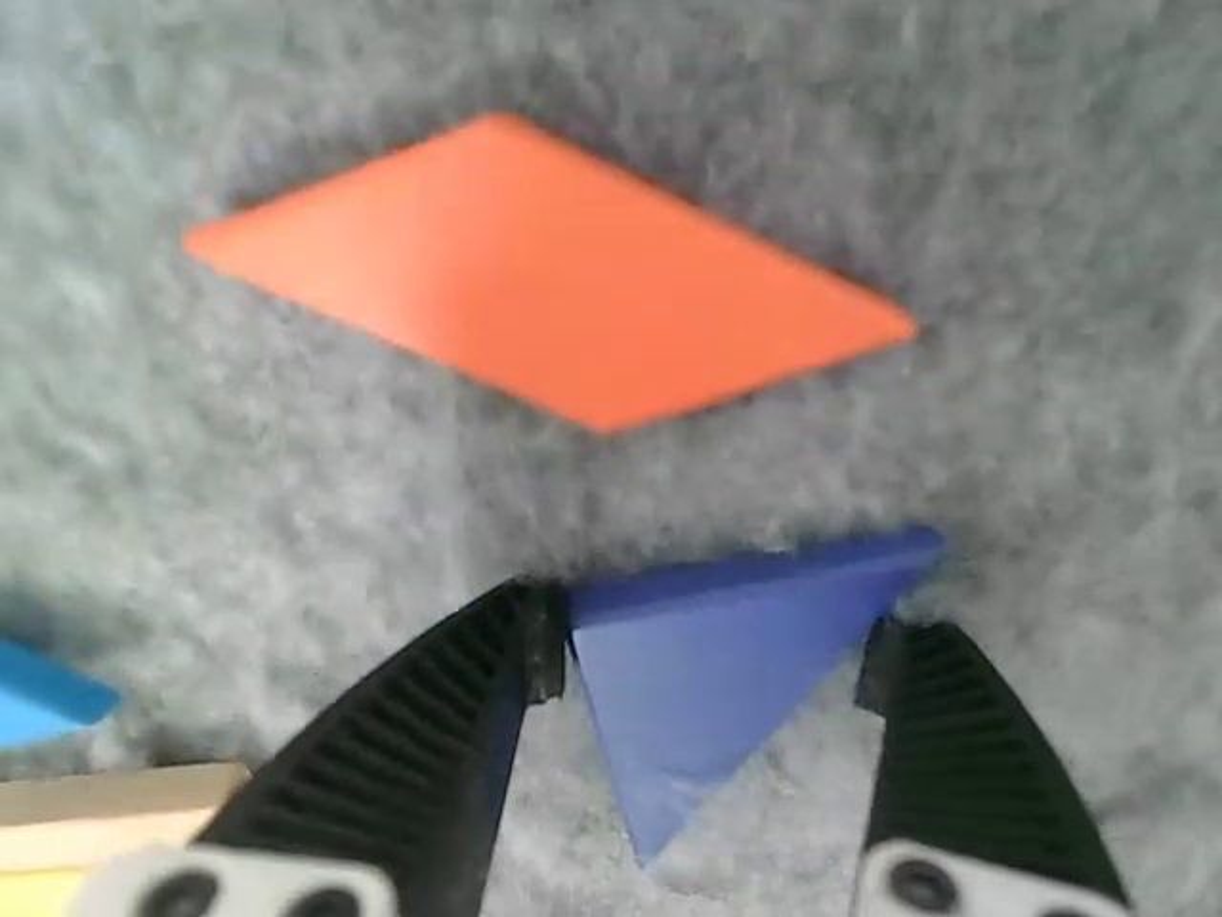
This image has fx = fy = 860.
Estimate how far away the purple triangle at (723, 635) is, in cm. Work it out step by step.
Actual size ≈ 2.7 cm
Opposite edges: (655, 570), (797, 706)
Size in pixels = sqrt((797 - 655)^2 + (706 - 570)^2) = 197 px
Depth = focal length * actual size / size in pixels = 860 * 2.7 / 197 = 11.8 cm
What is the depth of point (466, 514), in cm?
11.1
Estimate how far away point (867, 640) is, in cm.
11.3
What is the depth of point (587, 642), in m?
0.110
